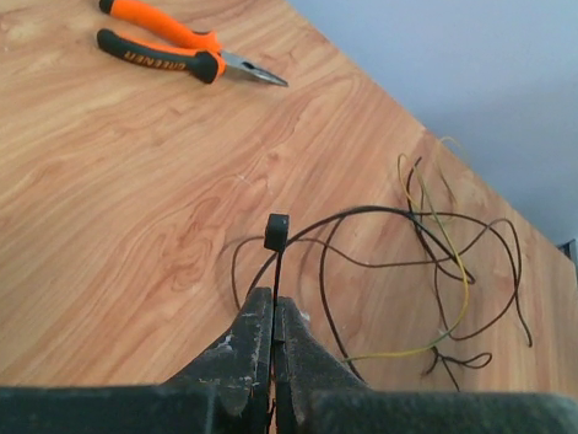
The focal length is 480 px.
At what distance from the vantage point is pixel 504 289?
1.549ft

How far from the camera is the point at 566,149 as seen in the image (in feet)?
2.004

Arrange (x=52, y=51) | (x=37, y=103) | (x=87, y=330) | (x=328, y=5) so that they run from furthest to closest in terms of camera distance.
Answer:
(x=328, y=5)
(x=52, y=51)
(x=37, y=103)
(x=87, y=330)

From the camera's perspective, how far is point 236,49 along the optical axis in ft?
1.472

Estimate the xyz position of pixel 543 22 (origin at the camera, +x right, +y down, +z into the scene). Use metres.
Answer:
(0.282, -0.215, 0.549)

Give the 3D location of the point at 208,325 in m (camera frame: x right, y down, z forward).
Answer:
(-0.044, 0.059, 0.259)

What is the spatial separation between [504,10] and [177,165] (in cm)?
44.4

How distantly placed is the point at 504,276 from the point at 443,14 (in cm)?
31.5

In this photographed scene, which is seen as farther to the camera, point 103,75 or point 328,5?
point 328,5

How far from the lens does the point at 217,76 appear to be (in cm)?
38.9

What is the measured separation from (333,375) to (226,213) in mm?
241

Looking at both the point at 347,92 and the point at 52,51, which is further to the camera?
the point at 347,92

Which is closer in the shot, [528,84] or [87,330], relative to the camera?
[87,330]

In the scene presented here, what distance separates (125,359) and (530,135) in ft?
1.885

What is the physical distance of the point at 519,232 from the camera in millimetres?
574

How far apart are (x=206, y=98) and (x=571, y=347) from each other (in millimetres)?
427

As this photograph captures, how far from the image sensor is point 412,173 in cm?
50.5

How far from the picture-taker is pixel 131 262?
25.5 centimetres

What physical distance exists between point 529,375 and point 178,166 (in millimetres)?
340

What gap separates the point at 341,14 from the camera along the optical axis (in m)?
0.625

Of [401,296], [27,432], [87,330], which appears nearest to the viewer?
[27,432]

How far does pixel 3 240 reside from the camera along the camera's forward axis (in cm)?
22.2

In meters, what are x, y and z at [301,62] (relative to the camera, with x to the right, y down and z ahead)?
(0.012, -0.161, 0.511)
